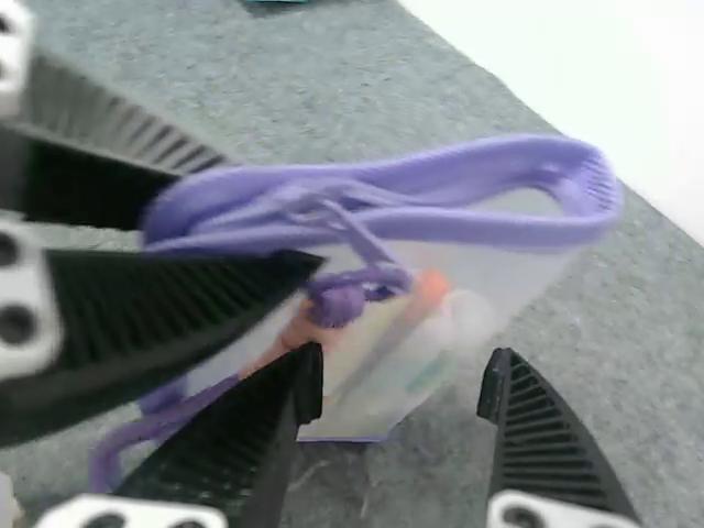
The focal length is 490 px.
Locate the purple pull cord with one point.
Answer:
[342,300]

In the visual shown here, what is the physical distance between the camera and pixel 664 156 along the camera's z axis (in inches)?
16.51

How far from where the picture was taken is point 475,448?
302mm

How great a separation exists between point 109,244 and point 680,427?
40.0 centimetres

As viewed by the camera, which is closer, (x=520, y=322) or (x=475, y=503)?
(x=475, y=503)

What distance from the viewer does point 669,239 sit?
419 millimetres

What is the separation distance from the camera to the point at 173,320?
0.081m

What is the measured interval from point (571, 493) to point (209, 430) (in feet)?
0.216

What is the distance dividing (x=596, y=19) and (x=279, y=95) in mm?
271

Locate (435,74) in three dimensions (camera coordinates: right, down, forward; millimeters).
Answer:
(71, -186, 485)

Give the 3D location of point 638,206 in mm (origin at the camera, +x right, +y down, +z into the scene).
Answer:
(241, -51, 434)

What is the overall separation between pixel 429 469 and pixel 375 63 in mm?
366

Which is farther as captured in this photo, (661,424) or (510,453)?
(661,424)

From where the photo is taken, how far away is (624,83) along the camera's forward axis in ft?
1.364

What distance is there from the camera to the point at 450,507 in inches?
11.13

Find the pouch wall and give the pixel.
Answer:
[484, 276]

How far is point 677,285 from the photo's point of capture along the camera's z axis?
15.51 inches

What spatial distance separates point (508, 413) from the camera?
11.0 cm

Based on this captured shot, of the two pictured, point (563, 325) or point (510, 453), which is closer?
point (510, 453)
